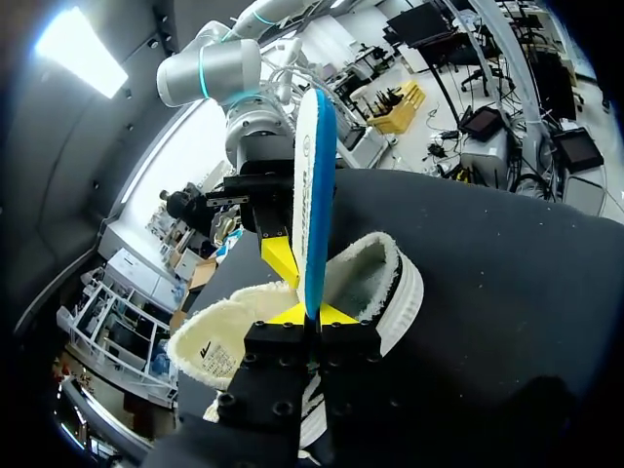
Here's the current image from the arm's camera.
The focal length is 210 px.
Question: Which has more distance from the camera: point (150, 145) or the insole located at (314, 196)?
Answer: Point (150, 145).

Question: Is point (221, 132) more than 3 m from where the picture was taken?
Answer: Yes.

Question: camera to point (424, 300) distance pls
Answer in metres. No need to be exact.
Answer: Roughly 0.14 m.

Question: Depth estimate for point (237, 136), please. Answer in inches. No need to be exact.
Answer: Roughly 9 in.

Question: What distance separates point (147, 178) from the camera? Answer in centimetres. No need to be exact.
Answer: Roughly 336 cm.

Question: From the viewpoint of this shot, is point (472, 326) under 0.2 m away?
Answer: Yes.

